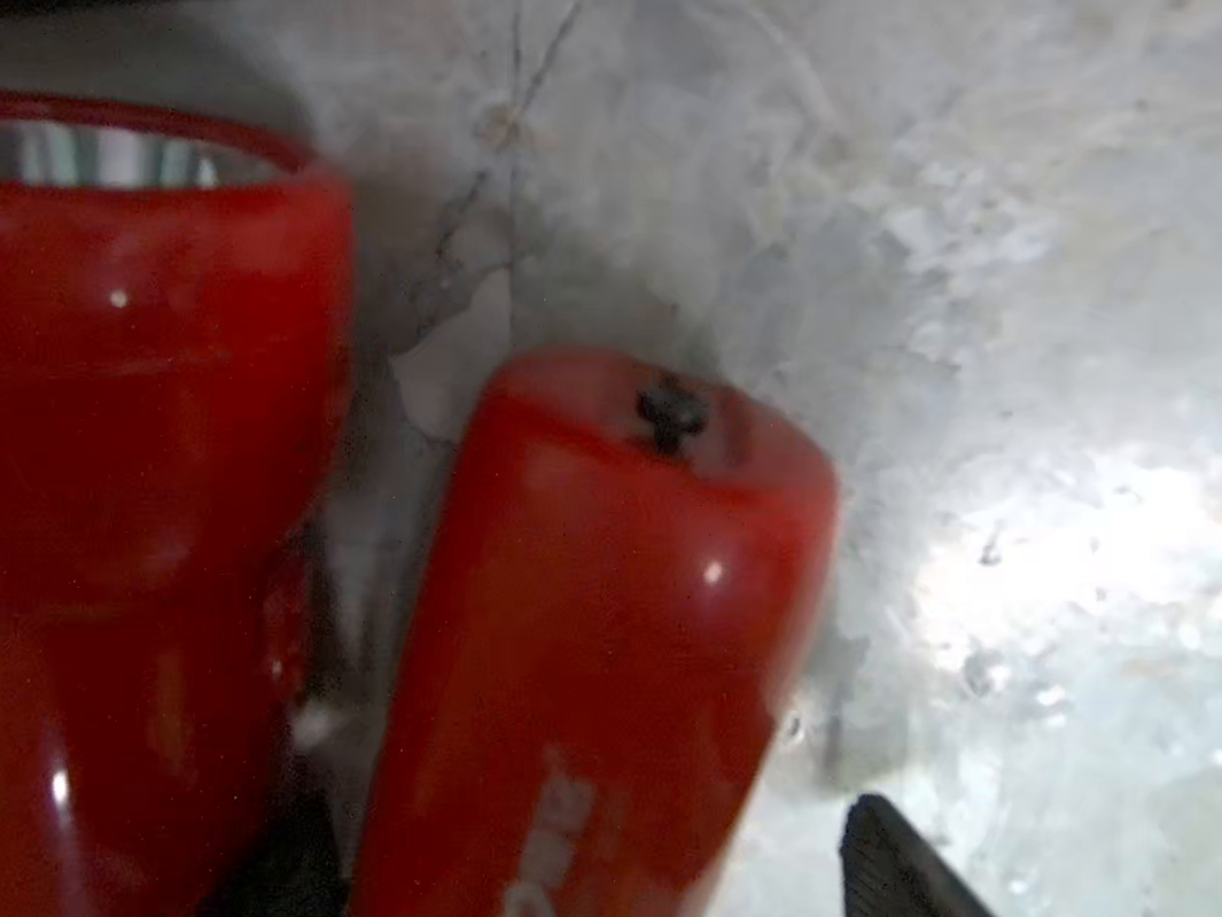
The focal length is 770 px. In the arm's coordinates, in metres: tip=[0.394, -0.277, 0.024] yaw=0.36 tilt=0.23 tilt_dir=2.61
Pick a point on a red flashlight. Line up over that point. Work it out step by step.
Red flashlight: pixel (29, 301)
Where the gripper would land: (597, 751)
Offset right in the picture: about -0.034 m
Offset up in the picture: about 0.066 m
Picture right, in the arm's axes = (cos(yaw), sin(yaw)) = (cos(0.36), sin(0.36)) = (0.936, 0.352)
Picture up, in the arm's axes = (-sin(yaw), cos(yaw)) = (-0.352, 0.936)
Move = offset right * picture right + offset up * picture up = -0.034 * (0.936, 0.352) + 0.066 * (-0.352, 0.936) = (-0.055, 0.050) m
Target = tip + move = (0.394, -0.277) + (-0.055, 0.050) = (0.339, -0.227) m
Length of the move = sqrt((-0.055)^2 + 0.050^2) = 0.074 m
Lined up before moving (within 0.02 m)? 0.074 >= 0.02, so no
